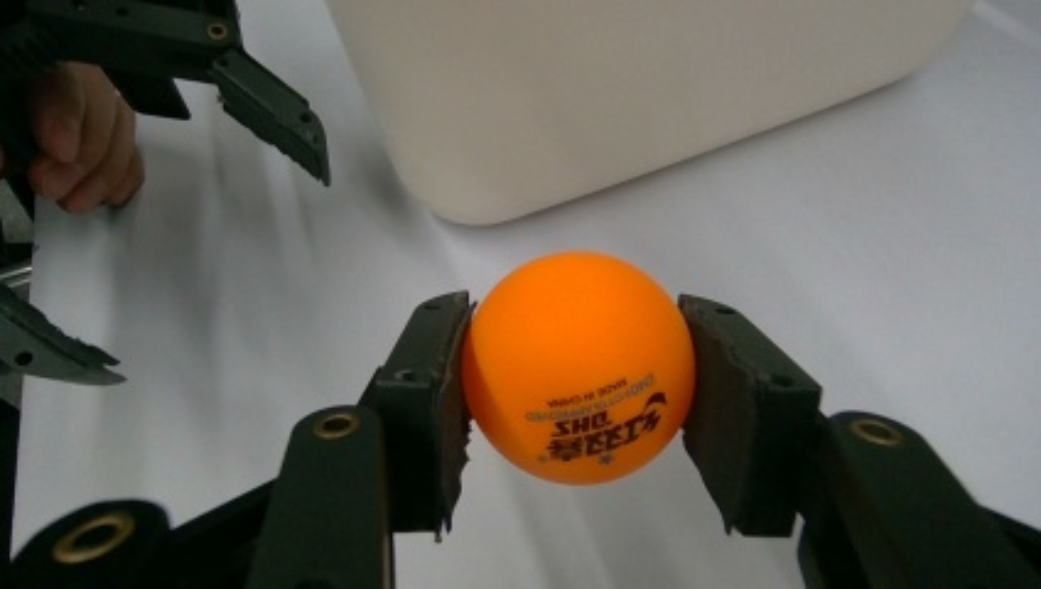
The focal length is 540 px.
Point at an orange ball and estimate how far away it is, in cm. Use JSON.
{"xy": [575, 347], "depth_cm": 6.7}
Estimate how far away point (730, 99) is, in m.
0.192
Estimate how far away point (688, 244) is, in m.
0.204
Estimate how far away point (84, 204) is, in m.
0.198
